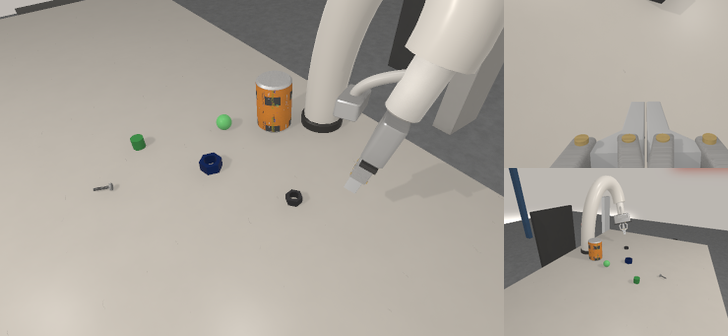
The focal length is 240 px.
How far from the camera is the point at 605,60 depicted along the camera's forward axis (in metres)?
0.195

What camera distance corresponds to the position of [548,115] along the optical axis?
0.701 feet

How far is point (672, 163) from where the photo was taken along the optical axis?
68mm

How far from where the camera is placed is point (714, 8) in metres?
0.166

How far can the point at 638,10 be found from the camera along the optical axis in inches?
7.24

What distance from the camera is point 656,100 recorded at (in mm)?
184

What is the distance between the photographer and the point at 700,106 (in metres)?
0.174

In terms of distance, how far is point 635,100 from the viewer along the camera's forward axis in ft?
0.622
